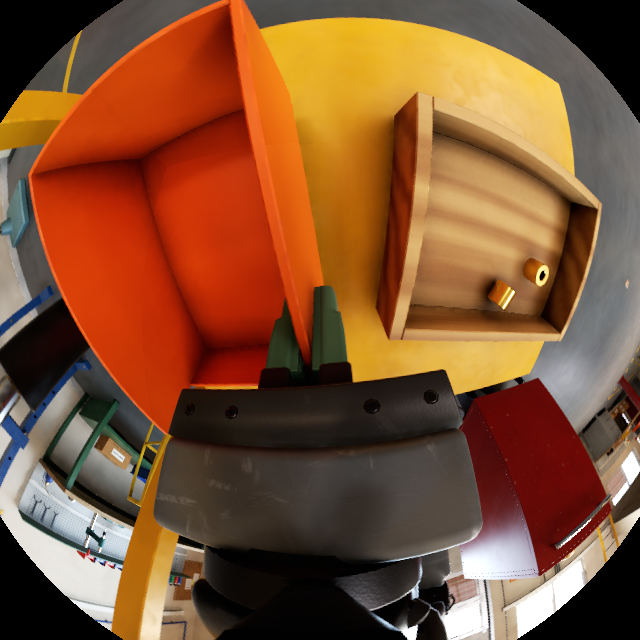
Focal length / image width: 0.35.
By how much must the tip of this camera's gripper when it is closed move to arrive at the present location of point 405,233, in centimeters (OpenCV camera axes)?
(6.4, -5.8, 1.5)

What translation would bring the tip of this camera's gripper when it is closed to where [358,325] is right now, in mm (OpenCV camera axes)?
(46, 10, 119)

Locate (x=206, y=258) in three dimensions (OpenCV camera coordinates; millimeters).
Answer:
(-103, -56, 183)

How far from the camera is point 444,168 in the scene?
0.492 ft

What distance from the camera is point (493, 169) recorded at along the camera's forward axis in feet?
0.463

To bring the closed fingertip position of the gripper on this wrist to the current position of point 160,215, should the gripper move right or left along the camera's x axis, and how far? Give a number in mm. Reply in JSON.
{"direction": "left", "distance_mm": 145}

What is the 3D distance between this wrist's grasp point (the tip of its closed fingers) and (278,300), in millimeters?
84

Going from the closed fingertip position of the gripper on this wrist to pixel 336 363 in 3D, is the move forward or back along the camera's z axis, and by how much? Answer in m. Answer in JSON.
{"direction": "back", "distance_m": 0.053}

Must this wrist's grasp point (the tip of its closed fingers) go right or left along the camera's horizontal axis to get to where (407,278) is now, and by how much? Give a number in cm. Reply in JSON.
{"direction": "right", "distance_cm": 6.8}

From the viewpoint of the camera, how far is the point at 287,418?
2.39 inches

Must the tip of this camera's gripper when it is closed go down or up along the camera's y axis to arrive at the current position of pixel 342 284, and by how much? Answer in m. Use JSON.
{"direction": "up", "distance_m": 0.032}

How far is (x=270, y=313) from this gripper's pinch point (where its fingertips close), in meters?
0.095

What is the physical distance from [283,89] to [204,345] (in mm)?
252

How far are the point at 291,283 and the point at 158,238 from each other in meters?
0.186

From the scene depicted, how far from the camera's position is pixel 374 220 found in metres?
0.192

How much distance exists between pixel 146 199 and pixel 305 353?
0.675ft

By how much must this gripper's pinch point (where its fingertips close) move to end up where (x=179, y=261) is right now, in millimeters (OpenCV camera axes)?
(-132, -52, 53)

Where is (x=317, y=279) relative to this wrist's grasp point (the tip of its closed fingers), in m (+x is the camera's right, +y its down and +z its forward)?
(0.001, -0.023, 0.017)

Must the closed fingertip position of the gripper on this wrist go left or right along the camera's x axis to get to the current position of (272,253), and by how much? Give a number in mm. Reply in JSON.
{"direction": "left", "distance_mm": 37}

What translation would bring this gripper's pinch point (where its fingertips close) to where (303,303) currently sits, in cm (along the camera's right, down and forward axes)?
(-0.3, -0.2, -4.7)
